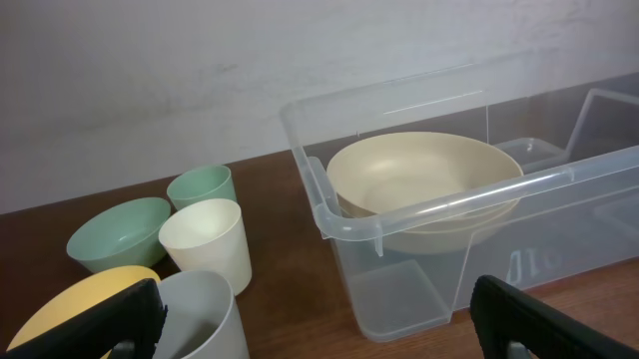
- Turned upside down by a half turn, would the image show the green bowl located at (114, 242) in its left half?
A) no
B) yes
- A
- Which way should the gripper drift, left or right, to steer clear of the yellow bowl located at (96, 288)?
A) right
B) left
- A
